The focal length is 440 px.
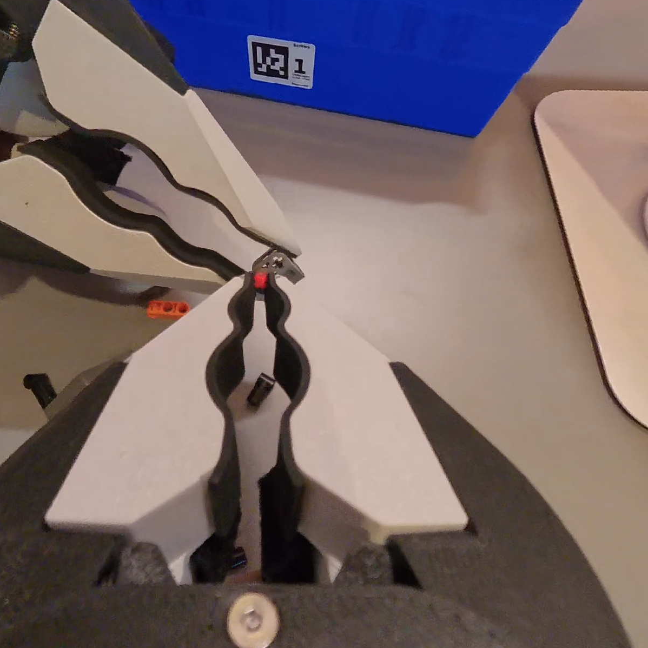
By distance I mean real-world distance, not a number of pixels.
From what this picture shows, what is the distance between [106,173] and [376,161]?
17.1 centimetres

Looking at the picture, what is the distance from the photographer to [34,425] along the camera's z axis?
0.192 metres

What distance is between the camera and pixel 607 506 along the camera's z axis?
220mm

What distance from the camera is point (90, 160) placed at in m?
0.160

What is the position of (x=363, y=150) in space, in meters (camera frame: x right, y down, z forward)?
(0.021, -0.111, 0.285)

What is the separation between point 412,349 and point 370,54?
166 mm

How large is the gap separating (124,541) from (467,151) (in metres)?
0.298

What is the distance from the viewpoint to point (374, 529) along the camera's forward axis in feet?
0.214

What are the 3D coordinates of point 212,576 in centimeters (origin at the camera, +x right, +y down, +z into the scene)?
(-5.0, 10.8, 18.1)

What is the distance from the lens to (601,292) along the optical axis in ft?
0.856

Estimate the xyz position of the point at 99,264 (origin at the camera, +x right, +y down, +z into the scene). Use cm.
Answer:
(-7.8, -2.0, 13.8)

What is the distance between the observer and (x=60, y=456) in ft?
0.220

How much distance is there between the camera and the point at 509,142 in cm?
30.1

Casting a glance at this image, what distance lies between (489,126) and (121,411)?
1.004ft

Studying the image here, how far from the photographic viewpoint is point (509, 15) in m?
0.221

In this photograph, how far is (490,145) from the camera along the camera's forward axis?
298 mm
